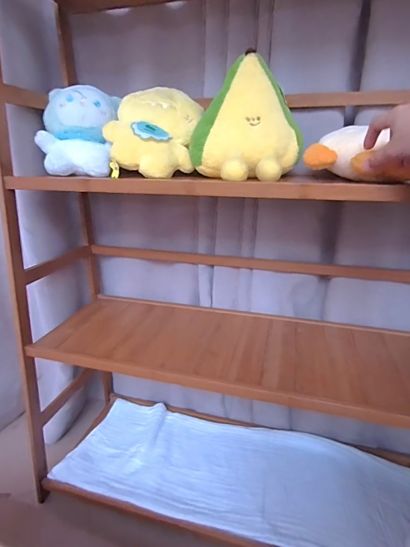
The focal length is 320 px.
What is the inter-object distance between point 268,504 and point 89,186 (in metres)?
0.754

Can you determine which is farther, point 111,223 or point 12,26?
point 111,223

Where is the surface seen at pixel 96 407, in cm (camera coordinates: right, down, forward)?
(-36.5, 45.0, 109.3)

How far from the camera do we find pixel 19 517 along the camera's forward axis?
0.627 meters

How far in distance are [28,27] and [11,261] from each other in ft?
1.502

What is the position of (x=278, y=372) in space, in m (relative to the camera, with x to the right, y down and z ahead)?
(0.137, 0.184, 0.604)

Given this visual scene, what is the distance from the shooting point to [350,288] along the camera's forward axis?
29.55 inches

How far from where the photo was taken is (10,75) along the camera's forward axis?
0.586m

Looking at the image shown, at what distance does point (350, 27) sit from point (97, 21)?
522 mm

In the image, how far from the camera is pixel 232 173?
486 millimetres

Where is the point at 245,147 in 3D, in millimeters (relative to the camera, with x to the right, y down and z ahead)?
(69, -212, 545)

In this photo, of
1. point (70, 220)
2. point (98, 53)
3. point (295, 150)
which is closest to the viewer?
point (295, 150)

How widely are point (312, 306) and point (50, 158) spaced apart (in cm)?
66.6

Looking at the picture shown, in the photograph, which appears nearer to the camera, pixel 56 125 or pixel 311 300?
pixel 56 125

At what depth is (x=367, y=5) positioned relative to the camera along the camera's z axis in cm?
58.3

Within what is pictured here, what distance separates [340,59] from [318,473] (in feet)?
2.966

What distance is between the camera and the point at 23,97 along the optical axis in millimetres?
620

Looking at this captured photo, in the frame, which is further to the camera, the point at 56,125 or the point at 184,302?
the point at 184,302

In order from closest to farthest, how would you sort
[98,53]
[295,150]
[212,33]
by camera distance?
1. [295,150]
2. [212,33]
3. [98,53]

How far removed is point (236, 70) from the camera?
539mm

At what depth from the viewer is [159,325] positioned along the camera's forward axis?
0.772 meters

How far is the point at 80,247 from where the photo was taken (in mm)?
876

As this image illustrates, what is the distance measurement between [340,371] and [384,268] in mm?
256
